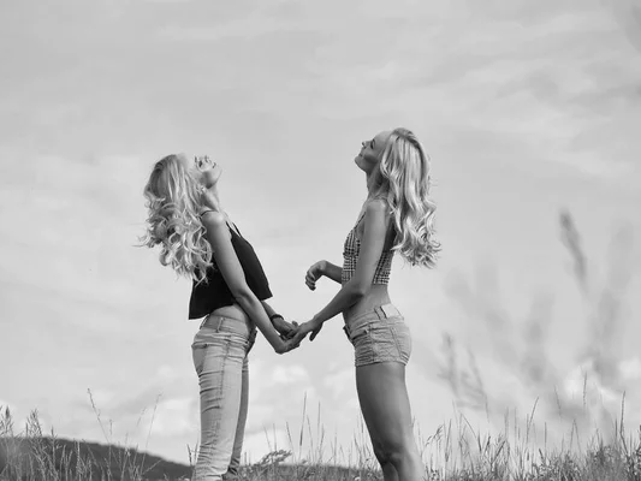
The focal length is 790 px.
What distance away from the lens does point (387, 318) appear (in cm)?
405

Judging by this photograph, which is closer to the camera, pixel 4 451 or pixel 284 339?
pixel 284 339

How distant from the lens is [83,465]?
6262 millimetres

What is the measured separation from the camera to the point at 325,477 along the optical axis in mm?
6617

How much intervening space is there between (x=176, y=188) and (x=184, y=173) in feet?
0.39

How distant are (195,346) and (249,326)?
1.10 ft

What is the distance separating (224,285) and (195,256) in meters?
0.24

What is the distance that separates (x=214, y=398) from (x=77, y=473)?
2198 mm

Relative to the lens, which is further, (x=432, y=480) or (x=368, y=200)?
(x=432, y=480)

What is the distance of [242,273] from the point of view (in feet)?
15.2

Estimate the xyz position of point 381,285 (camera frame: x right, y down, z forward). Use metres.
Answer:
(0.33, 0.24, 4.18)

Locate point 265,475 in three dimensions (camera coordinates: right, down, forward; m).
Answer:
(-0.48, 2.04, 6.82)

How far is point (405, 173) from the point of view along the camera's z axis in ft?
13.7

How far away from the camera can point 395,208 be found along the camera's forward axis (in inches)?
163

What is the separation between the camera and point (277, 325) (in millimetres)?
4895

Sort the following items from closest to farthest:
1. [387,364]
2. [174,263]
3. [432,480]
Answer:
[387,364], [174,263], [432,480]

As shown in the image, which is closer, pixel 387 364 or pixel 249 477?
pixel 387 364

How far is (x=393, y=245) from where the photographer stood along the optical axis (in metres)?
4.24

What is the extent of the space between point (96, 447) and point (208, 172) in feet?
11.8

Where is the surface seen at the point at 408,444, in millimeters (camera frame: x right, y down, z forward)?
(438, 1016, 3919)

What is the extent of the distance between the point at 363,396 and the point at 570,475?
8.64 feet

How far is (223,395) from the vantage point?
14.6 feet

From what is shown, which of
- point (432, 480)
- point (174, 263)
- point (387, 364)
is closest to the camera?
point (387, 364)
